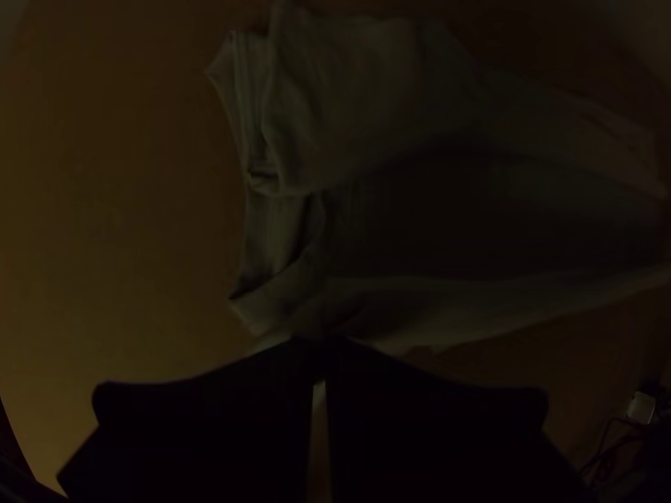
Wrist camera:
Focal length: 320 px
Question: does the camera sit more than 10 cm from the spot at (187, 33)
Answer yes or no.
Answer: Yes

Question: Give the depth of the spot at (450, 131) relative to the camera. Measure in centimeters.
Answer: 19.7 cm

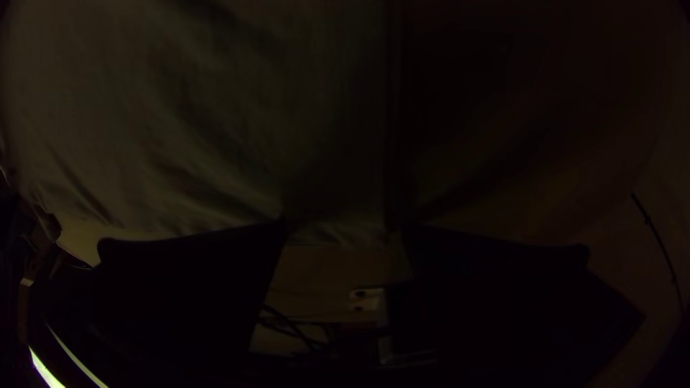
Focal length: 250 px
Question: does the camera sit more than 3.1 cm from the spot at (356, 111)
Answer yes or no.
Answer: Yes

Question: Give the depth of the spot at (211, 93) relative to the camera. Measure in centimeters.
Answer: 7.0 cm

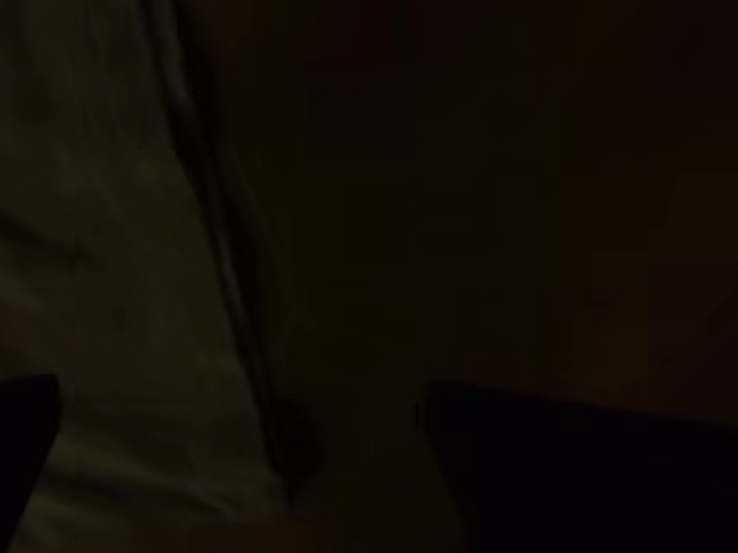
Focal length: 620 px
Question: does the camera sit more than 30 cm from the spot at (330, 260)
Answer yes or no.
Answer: No

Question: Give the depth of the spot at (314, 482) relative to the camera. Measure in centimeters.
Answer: 18.9 cm

